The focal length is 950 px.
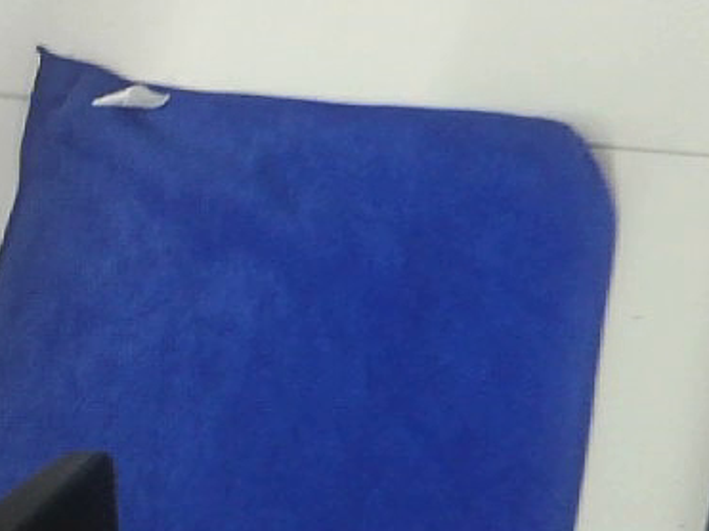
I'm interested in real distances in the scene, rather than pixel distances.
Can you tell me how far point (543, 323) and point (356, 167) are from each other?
0.13 m

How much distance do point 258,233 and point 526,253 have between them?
140 millimetres

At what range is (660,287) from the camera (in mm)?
450

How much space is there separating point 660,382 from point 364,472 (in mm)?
146

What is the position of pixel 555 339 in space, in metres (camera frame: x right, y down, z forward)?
(0.096, 0.035, 0.453)

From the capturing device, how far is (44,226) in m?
0.54

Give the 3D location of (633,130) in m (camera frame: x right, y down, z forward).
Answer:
(0.140, -0.067, 0.472)

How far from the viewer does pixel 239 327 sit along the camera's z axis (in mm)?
494

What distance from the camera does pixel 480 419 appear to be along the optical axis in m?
0.45

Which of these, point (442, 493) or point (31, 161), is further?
point (31, 161)

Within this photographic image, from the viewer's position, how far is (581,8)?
1.618ft

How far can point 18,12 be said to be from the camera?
1.903 ft

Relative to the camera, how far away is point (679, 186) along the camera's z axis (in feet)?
1.51

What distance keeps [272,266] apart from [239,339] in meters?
0.04

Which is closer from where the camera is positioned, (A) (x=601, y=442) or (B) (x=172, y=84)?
(A) (x=601, y=442)

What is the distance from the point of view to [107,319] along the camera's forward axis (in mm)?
514

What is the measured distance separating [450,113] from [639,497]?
213 millimetres

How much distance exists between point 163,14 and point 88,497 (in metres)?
0.48

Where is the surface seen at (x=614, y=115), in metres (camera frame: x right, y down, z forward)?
(0.131, -0.076, 0.477)

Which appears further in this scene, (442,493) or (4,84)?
(4,84)

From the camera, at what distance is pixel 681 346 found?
43.9 cm
